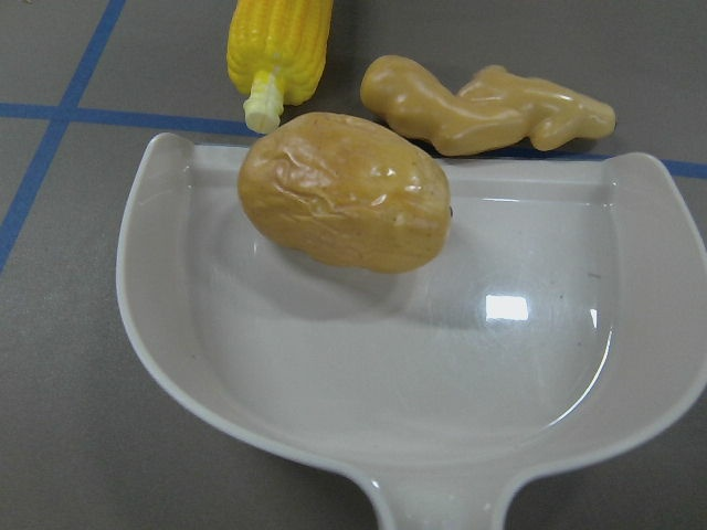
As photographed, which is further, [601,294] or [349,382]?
[601,294]

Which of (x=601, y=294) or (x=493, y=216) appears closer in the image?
(x=601, y=294)

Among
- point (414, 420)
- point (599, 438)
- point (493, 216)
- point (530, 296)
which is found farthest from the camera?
point (493, 216)

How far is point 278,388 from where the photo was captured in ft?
0.699

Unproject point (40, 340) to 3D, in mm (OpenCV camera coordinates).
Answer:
(-135, 31, 221)

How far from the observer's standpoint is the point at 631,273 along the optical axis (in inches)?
9.28

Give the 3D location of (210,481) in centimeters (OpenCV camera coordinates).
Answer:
(-5.5, 8.2, 19.6)

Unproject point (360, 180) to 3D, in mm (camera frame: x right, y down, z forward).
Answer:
(3, -33, 195)

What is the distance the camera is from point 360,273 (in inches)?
9.43

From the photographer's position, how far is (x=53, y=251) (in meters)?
0.242

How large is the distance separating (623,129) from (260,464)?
0.259 meters

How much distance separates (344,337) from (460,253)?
70 mm

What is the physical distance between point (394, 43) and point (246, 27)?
105mm

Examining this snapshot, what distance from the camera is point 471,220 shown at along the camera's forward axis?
0.256 metres

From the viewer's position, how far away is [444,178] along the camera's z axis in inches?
8.31

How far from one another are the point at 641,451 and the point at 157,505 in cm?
19.0

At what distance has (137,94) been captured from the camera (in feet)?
0.952

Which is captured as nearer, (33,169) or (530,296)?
(530,296)

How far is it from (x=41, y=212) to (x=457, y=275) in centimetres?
20.4

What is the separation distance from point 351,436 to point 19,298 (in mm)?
160

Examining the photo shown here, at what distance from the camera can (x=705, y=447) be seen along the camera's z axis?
0.679 ft

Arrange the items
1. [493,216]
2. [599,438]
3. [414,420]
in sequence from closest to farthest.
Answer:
[599,438], [414,420], [493,216]

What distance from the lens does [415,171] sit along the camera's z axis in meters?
0.198
